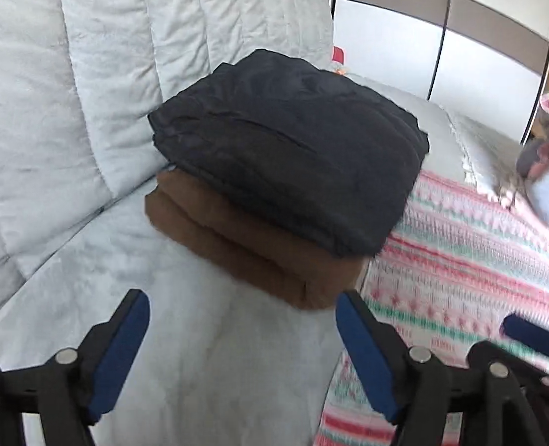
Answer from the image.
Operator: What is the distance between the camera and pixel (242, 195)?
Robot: 29.7cm
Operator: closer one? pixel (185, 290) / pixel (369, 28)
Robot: Pixel (185, 290)
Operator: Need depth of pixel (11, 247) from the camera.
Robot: 22.5cm
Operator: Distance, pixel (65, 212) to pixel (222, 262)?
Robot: 19.2cm
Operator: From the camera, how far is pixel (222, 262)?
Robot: 33.9cm
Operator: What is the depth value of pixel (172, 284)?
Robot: 32.4cm
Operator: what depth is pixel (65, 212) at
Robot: 28.5cm
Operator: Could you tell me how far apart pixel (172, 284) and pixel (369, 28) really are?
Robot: 204.4cm
